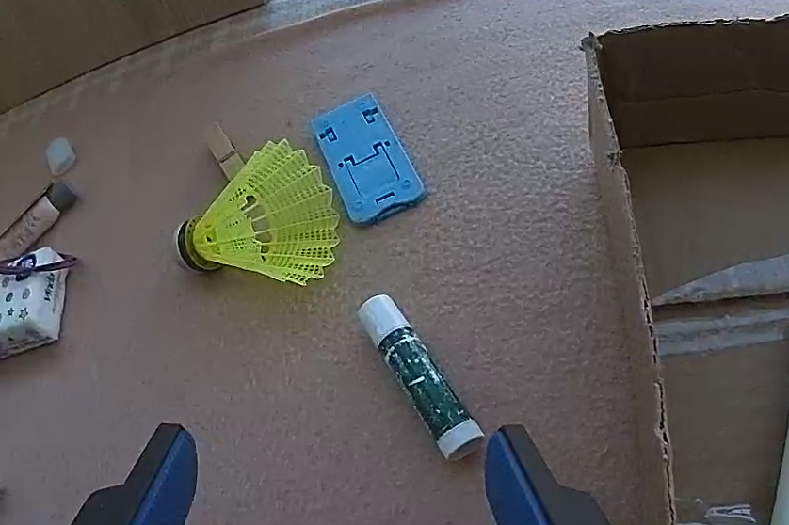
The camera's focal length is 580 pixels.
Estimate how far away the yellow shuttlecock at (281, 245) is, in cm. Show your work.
Physical size ≈ 5.3 cm
Endpoints: (225, 188), (313, 278)
Size in the image = sqrt((313 - 225)^2 + (278 - 188)^2) = 126 px
Depth = focal length * physical size / size in the image = 580 * 5.3 / 126 = 24.4 cm
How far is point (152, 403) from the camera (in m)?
0.255
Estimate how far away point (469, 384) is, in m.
0.208
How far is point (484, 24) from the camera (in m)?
0.301
